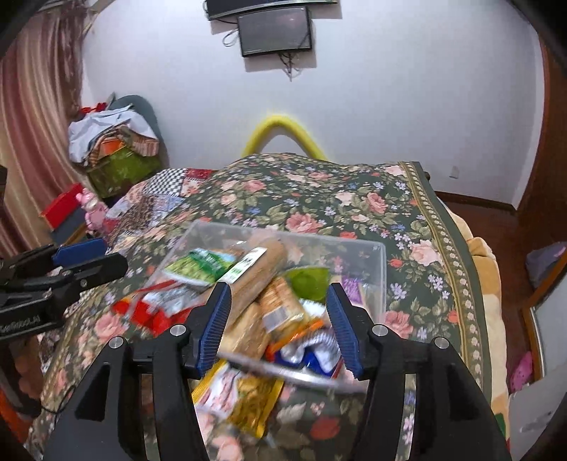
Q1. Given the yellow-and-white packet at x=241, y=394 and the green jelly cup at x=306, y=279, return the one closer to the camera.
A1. the yellow-and-white packet

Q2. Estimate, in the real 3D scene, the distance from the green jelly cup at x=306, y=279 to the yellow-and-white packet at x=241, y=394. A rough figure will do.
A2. 14 cm

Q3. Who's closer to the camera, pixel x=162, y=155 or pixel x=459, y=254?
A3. pixel x=459, y=254

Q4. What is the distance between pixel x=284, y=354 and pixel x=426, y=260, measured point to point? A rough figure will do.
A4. 25 cm

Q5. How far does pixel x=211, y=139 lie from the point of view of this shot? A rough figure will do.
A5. 136 cm

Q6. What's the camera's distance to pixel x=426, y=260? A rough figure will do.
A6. 27 cm

